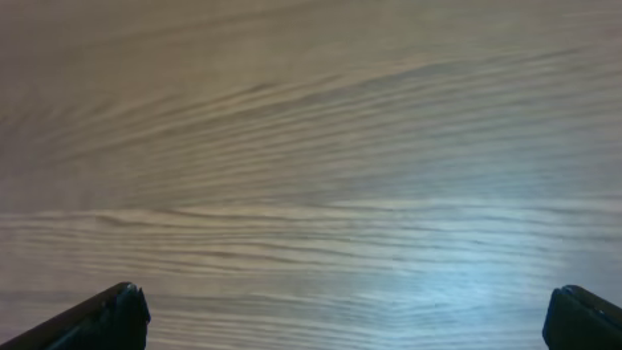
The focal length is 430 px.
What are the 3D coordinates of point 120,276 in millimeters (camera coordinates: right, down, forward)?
(-159, 85, 380)

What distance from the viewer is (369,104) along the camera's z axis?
1.176ft

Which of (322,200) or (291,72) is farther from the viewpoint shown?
(291,72)

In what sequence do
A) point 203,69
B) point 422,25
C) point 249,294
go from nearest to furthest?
1. point 249,294
2. point 422,25
3. point 203,69

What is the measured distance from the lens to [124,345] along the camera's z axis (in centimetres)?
9.2

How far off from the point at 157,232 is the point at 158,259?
24 millimetres

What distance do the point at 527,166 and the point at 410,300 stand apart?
0.125 metres

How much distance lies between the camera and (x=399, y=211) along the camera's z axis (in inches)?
12.43

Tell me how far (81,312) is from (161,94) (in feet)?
1.301

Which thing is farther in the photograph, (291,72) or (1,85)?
(1,85)

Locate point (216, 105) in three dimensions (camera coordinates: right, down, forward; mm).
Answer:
(-89, -67, 415)

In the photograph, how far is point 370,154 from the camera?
13.42 inches

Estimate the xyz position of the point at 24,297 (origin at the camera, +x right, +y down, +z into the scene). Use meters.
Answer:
(-0.252, 0.108, 0.406)

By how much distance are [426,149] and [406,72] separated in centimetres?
7.5

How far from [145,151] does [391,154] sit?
0.239m

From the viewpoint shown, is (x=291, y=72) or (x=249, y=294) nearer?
(x=249, y=294)

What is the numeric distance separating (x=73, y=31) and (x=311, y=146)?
373 millimetres

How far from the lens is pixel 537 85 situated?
313mm

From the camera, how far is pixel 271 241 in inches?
13.50

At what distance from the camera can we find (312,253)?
328 millimetres

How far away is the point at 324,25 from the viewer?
0.407 meters

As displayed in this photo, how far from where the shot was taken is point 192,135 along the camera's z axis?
41.1cm

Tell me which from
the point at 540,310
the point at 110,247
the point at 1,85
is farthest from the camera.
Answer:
the point at 1,85
